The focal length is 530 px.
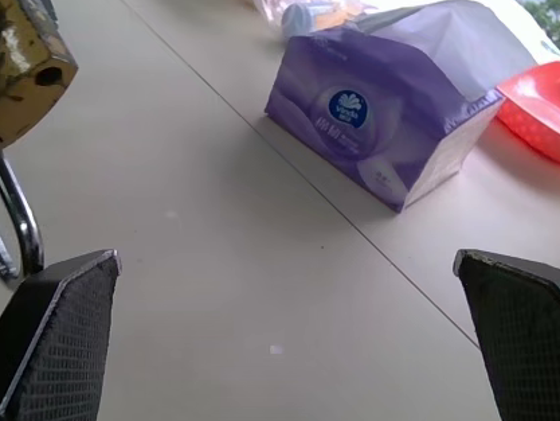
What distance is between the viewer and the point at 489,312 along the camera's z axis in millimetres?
93

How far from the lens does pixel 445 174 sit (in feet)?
1.266

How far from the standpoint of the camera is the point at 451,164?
1.260 feet

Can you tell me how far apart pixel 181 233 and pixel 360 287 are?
0.335ft

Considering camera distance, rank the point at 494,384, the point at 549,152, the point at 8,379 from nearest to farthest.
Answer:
the point at 8,379
the point at 494,384
the point at 549,152

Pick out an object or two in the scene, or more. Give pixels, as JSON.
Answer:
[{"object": "silvery shackle", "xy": [6, 226]}]

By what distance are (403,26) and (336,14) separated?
130 mm

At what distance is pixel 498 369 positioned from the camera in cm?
8.9

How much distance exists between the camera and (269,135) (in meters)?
0.374

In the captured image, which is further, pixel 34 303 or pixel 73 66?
pixel 73 66

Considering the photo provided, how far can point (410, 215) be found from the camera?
1.180 ft

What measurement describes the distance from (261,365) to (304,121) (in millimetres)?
190

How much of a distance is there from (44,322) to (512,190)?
41.6 centimetres

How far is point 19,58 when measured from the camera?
104 mm

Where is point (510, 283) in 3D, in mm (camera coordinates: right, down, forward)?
(36, 12, 87)

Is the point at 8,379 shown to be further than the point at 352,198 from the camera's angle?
No

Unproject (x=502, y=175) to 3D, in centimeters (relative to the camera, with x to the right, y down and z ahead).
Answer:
(17.3, -2.6, 44.0)

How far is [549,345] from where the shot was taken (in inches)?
2.99
